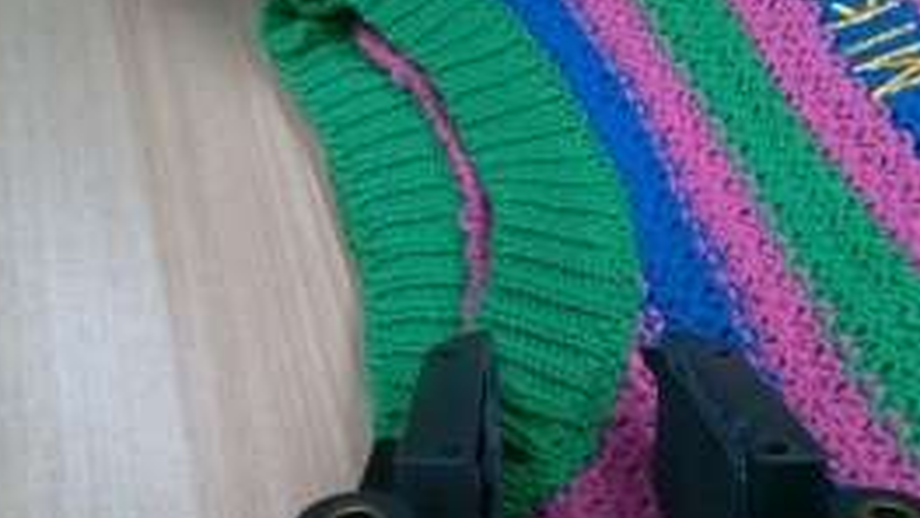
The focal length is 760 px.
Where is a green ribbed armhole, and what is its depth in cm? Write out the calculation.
Position in the image: (397, 194)
Edge pixels: (342, 212), (453, 180)
Apparent size = sqrt((453 - 342)**2 + (212 - 180)**2) = 116 px
True size ~ 1.9 cm
Distance = focal length * true size / apparent size = 760 * 1.9 / 116 = 12.4 cm
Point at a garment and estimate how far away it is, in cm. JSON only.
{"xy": [701, 127], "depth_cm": 13.3}
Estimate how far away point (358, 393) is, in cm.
11.7
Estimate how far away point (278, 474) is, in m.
0.114
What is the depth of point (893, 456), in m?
0.099
